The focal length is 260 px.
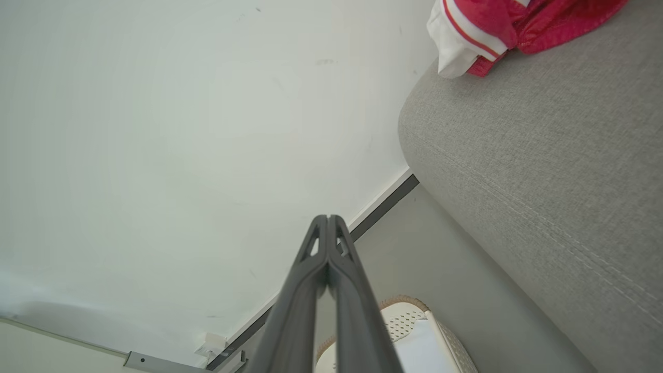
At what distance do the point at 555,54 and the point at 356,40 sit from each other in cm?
45.0

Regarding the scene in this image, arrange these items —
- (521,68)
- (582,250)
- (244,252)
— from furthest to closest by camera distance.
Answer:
(244,252) > (521,68) > (582,250)

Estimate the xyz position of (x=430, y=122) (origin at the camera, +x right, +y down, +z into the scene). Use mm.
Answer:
(130, -109, 321)

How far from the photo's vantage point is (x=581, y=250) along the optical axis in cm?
15.4

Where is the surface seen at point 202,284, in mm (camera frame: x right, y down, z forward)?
(-442, 269, 865)

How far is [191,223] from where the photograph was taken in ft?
2.40

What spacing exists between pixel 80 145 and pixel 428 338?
0.88 metres

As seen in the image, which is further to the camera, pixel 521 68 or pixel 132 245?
pixel 132 245

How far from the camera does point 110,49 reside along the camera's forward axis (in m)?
0.49

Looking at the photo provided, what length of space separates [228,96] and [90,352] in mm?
908

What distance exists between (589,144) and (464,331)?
17.26 inches

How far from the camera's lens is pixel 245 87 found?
56.9 centimetres

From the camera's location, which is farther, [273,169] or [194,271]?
[194,271]

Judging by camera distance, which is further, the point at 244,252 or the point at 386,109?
the point at 244,252

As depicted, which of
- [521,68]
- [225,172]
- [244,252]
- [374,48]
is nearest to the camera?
[521,68]

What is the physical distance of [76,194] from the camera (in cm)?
63.5

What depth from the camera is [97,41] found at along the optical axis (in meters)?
0.48

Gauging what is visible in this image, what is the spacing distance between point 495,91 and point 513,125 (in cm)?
5.0

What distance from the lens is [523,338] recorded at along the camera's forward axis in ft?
1.31

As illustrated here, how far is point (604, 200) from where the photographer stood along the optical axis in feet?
0.47

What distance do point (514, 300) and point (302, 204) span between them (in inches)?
21.67

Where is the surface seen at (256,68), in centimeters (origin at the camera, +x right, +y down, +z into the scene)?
(-16.3, -30.8, 55.1)

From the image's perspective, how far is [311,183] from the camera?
2.376 feet
